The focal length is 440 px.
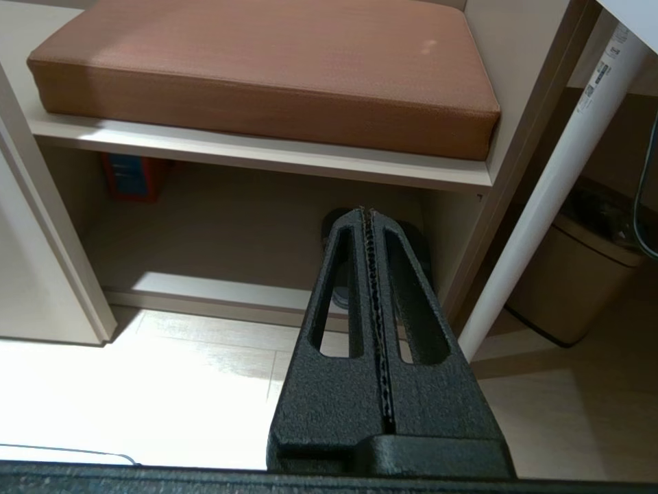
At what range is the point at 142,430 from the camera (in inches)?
29.94

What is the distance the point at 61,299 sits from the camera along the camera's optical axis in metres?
0.752

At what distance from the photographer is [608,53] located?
0.435 metres

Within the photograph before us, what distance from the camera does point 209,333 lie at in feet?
2.941

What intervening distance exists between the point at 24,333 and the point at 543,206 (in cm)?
92.2

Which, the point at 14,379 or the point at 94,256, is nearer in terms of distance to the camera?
the point at 14,379

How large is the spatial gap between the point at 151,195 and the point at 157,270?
0.212 m

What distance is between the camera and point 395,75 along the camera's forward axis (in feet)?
2.110

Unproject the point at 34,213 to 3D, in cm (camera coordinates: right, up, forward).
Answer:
(-42.2, 4.8, 61.8)

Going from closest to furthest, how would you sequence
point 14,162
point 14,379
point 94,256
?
point 14,162, point 14,379, point 94,256

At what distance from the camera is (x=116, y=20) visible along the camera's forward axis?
27.49 inches

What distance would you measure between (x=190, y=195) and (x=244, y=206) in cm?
13.8

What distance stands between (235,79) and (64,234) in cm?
35.9

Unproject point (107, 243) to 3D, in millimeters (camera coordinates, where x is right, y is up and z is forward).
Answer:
(-491, 8, 961)

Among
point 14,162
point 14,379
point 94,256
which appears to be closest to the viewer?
point 14,162

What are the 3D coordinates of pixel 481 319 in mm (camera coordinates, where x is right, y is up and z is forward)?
(246, -118, 720)

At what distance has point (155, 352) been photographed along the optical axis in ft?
2.823

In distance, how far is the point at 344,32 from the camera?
73.3 cm

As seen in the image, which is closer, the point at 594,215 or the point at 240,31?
the point at 240,31

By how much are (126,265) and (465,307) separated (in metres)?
0.707

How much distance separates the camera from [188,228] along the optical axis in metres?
1.006

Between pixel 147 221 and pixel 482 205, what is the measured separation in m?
0.739

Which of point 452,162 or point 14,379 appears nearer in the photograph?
point 452,162
